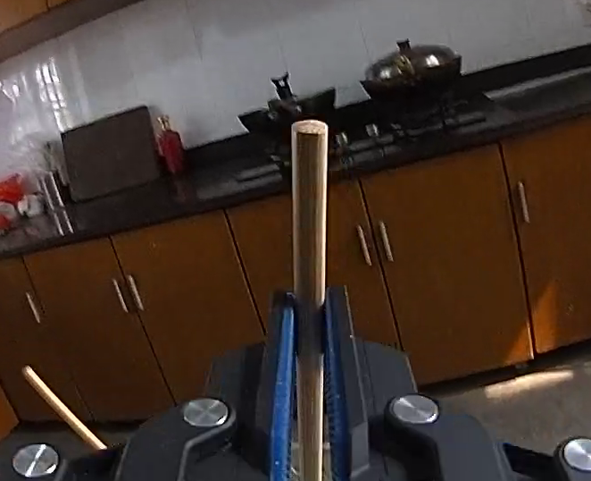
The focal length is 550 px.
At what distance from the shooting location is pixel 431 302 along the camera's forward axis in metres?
1.49

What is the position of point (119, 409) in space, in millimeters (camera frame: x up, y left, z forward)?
(-608, 615, 1815)

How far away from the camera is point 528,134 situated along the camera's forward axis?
130.0 cm

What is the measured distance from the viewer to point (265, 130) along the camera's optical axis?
161.5 cm

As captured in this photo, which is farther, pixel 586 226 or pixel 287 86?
pixel 287 86

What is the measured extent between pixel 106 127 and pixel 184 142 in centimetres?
32.0

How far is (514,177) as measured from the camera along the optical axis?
1.34 metres

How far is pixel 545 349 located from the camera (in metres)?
1.49

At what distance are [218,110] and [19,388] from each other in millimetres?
1327

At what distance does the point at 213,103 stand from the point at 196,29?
0.29 meters

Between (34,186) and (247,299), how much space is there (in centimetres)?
118.7

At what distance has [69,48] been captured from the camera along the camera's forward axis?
79.82 inches

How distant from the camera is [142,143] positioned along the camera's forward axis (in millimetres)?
2016

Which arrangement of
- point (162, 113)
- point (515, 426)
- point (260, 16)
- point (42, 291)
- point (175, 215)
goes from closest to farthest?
point (515, 426), point (175, 215), point (42, 291), point (260, 16), point (162, 113)

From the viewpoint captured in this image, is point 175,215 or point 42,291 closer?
point 175,215

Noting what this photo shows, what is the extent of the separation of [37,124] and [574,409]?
2247mm

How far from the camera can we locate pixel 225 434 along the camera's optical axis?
76 mm

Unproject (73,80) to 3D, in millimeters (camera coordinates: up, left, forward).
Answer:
(633, 917, 2065)

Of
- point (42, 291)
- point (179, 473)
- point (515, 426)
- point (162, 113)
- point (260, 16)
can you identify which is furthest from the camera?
point (162, 113)

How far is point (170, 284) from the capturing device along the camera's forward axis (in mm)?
1601

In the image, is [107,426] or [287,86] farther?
[107,426]

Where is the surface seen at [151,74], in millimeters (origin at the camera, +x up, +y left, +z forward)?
(623, 558, 1998)

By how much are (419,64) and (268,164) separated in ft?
1.81
